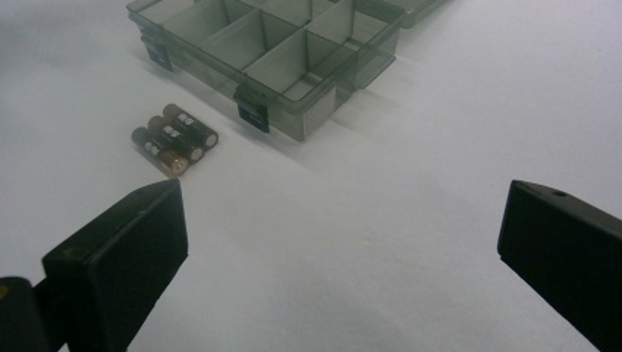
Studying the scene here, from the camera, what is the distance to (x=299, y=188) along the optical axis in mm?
212

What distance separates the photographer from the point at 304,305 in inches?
6.76

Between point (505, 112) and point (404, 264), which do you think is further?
point (505, 112)

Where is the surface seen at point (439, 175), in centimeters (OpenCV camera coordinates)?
(8.6, 0.0, 21.1)

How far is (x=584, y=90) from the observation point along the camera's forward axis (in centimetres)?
24.6

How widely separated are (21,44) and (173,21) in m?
0.190

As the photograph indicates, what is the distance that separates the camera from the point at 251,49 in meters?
0.273

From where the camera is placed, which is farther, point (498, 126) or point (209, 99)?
point (209, 99)

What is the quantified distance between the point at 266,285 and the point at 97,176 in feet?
0.487

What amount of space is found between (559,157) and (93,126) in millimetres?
345

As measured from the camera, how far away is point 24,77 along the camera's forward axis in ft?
0.956

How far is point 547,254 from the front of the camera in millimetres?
75

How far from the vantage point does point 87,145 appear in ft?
0.793

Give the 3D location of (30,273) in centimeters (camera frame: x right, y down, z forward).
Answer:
(-16.8, 5.9, 18.9)

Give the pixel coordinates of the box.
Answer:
(279, 44)

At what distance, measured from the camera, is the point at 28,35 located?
32.5 centimetres

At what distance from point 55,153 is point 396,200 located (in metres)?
0.253

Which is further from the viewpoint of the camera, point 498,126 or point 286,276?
point 498,126
